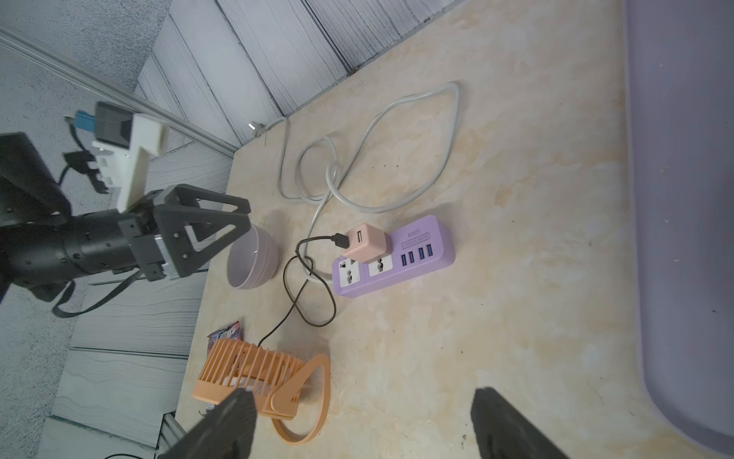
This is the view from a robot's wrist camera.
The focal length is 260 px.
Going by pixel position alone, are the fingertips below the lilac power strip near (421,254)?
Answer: Yes.
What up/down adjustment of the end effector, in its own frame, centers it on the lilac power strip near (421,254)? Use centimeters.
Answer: It's 4.4 cm down in the gripper's frame.
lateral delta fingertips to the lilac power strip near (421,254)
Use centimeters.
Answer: Best guess: 5.9 cm right.
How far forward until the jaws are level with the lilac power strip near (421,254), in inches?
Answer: 6.8 in ahead.
